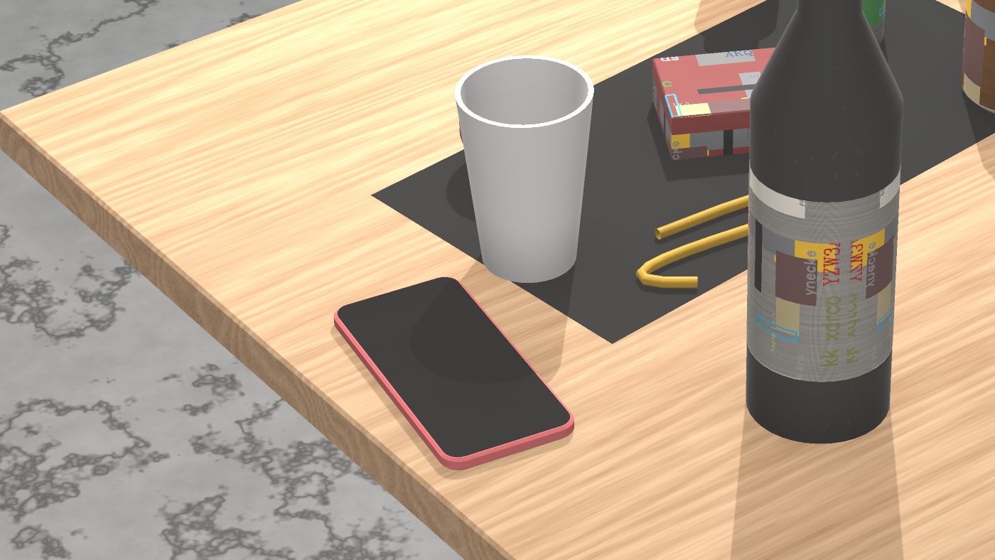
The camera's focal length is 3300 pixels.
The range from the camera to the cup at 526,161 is 1.79 m.
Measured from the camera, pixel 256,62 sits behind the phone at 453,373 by 0.29 m.
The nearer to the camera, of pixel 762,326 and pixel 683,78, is pixel 762,326.
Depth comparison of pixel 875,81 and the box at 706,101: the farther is the box at 706,101.
